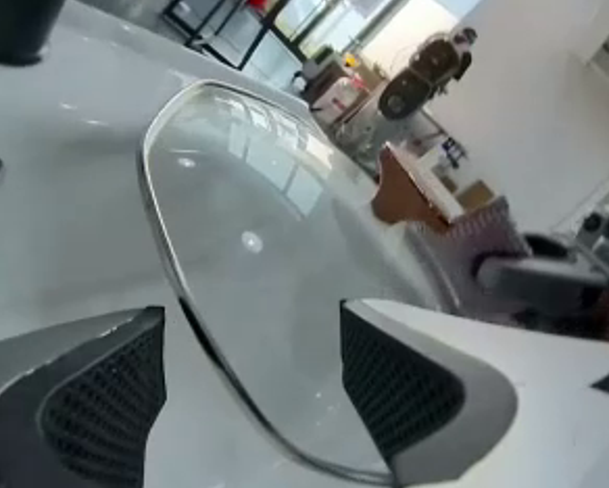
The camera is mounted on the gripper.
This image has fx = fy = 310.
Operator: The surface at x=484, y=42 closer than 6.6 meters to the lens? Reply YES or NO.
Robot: YES
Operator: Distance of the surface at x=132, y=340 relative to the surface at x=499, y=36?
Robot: 4.08 meters
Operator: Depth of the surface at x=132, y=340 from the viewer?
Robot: 0.09 meters
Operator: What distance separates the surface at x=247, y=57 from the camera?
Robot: 1.65 meters
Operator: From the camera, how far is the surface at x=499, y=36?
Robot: 2.73 meters
